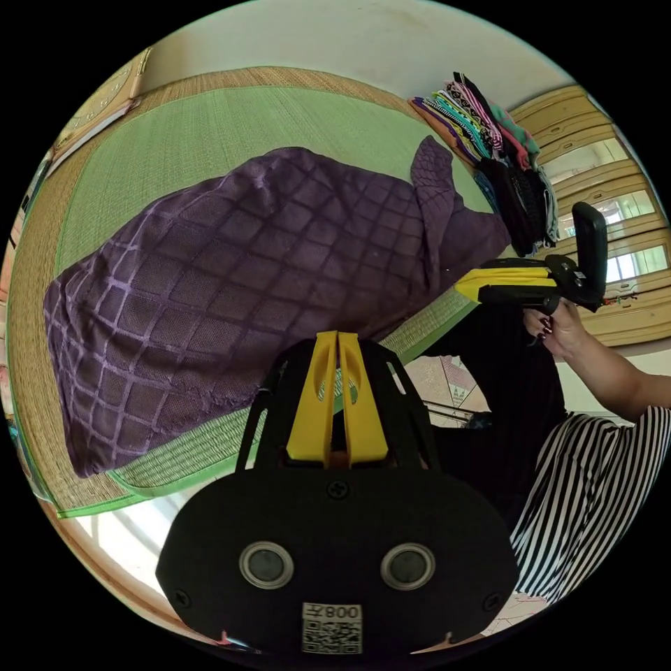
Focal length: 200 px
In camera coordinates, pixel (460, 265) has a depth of 13.5 inches.
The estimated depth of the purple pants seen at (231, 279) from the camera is 7.0 inches.
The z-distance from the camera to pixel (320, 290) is 8.7 inches.
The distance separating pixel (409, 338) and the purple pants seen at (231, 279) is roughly 9.6 inches.
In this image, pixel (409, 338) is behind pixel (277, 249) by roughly 2.8 inches.
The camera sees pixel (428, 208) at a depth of 12.7 inches.
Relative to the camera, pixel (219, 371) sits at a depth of 6.7 inches.
